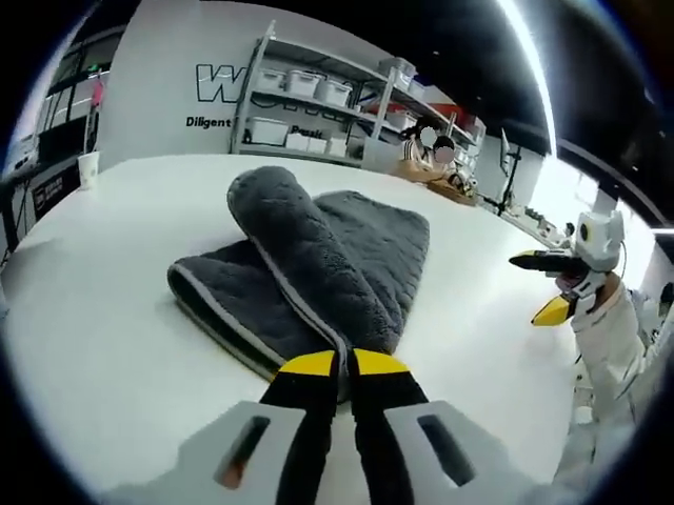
1. In terms of distance to the camera, which is greater: point (x=296, y=113) or point (x=175, y=368)?
point (x=296, y=113)
2. What's the depth to point (x=478, y=116)?
3843 millimeters
3. Please compute the straight-line distance between point (x=189, y=221) and point (x=187, y=100).
2472 millimeters
4. If I drew a straight line from point (x=509, y=382) to point (x=175, y=368), how long would it be?
254 millimeters
